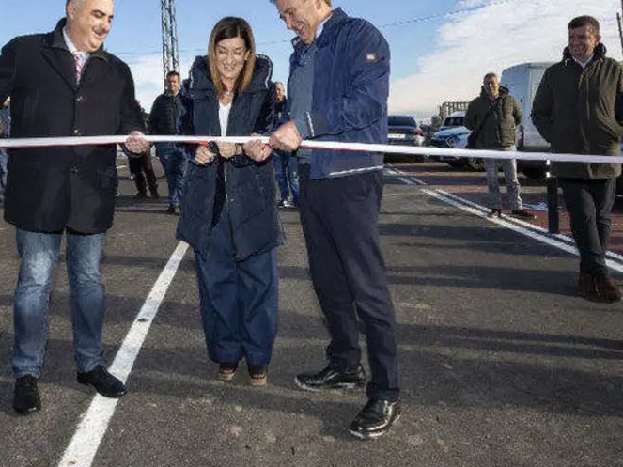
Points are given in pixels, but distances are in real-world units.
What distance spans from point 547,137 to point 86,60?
4.16m

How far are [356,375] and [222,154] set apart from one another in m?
1.40

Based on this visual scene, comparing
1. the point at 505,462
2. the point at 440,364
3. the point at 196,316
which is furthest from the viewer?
the point at 196,316

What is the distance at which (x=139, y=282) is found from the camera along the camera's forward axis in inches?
222

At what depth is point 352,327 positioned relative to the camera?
3469 millimetres

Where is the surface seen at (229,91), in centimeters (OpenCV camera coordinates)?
(-46, -79, 343)

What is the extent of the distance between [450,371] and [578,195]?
242cm

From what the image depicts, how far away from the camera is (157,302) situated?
500cm

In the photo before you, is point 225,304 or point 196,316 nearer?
point 225,304

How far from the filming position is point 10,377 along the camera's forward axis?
3.44 meters

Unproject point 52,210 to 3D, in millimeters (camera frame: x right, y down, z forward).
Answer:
(-1329, -114, 3081)

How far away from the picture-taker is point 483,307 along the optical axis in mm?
5170

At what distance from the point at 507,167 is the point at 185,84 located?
8531mm

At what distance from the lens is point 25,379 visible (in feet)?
10.1

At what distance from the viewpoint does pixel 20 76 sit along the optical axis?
308 cm

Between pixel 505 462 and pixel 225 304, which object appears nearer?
pixel 505 462

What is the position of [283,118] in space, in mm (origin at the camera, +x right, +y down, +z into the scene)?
(-163, -637, 3464)

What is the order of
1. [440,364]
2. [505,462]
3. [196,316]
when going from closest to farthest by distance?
[505,462], [440,364], [196,316]

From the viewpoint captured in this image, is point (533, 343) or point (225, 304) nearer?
point (225, 304)

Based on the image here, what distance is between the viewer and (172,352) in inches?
154

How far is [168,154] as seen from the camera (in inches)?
349

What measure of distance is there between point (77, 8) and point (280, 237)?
5.35 feet

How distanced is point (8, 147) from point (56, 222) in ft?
1.59
